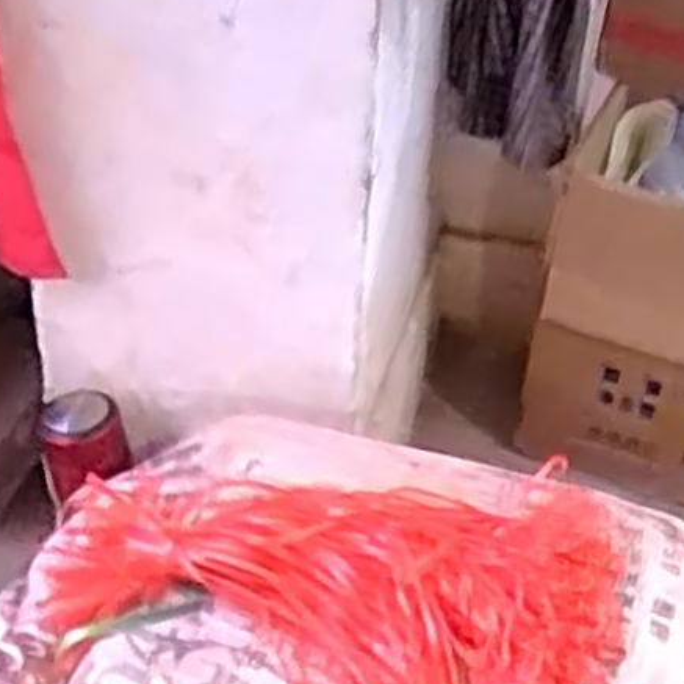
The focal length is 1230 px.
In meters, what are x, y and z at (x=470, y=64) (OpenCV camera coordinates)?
(0.114, -0.241, 1.105)

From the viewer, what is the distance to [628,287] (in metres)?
1.087

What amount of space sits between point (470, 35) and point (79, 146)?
1.202ft

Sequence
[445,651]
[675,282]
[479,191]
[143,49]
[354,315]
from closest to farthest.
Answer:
[445,651] → [143,49] → [354,315] → [675,282] → [479,191]

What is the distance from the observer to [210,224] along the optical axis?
90.4 centimetres

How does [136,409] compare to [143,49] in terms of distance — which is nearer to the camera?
[143,49]

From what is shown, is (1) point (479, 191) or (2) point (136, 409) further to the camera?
(1) point (479, 191)

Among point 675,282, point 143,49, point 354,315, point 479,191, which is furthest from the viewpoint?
point 479,191

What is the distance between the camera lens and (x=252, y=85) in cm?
81.3

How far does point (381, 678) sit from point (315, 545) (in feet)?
0.322

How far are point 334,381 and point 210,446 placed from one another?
0.111 meters

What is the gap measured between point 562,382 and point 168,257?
44.9cm

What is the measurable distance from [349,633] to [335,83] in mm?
346

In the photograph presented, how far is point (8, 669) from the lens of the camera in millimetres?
793

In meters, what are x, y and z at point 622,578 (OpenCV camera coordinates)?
(0.193, 0.163, 0.827)

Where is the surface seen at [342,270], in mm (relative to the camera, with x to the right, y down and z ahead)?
(1, -51, 909)

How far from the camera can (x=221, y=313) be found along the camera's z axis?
3.127 ft

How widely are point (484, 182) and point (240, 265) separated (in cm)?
37.8

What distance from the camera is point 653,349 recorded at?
111.3 cm

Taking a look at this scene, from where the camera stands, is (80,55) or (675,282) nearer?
(80,55)

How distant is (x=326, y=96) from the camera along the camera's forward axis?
81.2 centimetres

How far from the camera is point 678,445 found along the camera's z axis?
46.21 inches

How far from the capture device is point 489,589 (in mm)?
777
